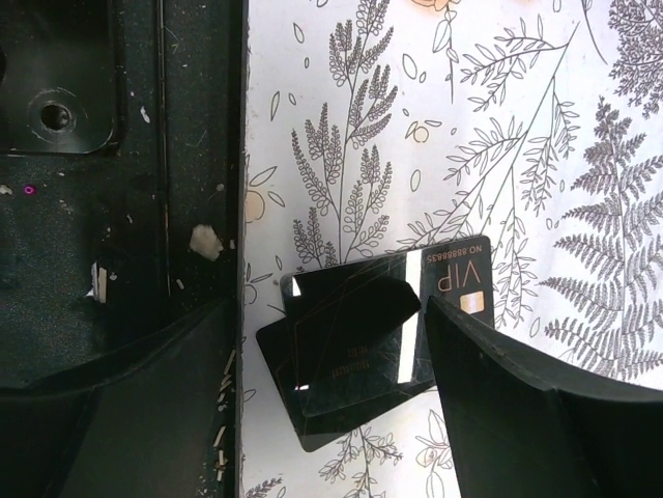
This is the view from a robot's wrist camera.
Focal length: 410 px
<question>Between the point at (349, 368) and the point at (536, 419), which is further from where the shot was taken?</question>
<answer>the point at (349, 368)</answer>
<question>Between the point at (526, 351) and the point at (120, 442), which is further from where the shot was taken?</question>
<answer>the point at (526, 351)</answer>
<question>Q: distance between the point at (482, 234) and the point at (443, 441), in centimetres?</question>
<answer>9.0 cm</answer>
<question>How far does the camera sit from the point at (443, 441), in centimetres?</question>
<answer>17.3 cm</answer>
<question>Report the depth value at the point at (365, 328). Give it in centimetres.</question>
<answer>15.2 cm</answer>
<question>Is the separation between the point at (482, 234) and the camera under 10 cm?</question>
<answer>no</answer>
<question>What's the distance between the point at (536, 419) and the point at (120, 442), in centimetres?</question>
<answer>7.4 cm</answer>
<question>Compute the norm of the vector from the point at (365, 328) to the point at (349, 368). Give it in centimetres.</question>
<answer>1.6 cm</answer>
